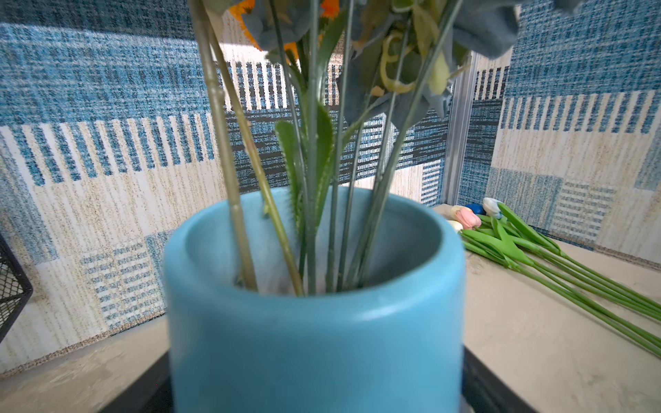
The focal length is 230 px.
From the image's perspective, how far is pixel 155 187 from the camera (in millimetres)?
316

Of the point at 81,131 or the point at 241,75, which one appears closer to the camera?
the point at 81,131

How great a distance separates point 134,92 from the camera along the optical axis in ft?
0.92

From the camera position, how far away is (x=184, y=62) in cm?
29.7

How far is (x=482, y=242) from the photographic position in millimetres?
409

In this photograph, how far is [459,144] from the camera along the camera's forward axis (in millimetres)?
606

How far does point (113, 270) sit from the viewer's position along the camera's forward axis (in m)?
0.31

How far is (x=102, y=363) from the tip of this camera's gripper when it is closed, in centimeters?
32.7

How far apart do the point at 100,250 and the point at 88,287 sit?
4.9cm

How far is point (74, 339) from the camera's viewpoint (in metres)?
0.30

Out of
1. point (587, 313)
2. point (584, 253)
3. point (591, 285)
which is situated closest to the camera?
point (587, 313)

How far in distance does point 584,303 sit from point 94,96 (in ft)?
2.13

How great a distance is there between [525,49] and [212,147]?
0.63 metres

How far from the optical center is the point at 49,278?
0.920 ft

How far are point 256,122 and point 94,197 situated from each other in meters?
0.23

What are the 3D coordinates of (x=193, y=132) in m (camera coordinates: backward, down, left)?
(-0.324, -0.087, 0.172)

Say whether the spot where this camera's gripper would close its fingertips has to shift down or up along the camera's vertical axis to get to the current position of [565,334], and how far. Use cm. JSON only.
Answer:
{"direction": "down", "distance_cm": 9.5}

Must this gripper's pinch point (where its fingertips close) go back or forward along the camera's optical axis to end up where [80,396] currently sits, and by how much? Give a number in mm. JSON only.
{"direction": "forward", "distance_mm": 142}

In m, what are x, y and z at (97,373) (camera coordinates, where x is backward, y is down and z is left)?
(-0.256, 0.181, 0.243)

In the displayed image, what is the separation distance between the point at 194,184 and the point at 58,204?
14.4 cm

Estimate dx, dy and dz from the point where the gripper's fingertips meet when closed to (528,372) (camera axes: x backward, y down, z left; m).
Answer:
(-0.139, 0.112, -0.214)

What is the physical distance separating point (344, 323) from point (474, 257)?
17.99 inches

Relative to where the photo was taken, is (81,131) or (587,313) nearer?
(81,131)

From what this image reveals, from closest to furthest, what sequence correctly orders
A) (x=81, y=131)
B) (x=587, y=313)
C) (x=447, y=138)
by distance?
1. (x=81, y=131)
2. (x=587, y=313)
3. (x=447, y=138)

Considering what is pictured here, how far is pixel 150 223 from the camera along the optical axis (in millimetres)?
323

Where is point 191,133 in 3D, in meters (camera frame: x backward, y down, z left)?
(-0.322, -0.086, 0.175)

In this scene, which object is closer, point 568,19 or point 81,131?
point 81,131
